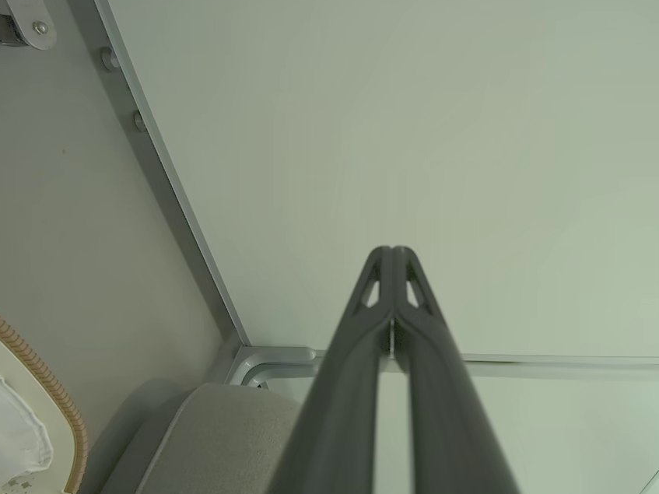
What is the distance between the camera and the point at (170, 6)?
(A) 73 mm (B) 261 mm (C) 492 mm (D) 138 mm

(C)

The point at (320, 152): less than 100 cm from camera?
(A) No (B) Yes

(B)

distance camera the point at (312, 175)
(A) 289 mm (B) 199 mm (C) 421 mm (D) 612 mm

(D)

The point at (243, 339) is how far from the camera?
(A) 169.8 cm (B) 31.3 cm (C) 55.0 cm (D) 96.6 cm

(D)

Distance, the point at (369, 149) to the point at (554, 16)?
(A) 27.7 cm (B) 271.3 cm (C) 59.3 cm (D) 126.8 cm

(A)

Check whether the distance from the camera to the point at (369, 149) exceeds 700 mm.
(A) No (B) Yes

(A)

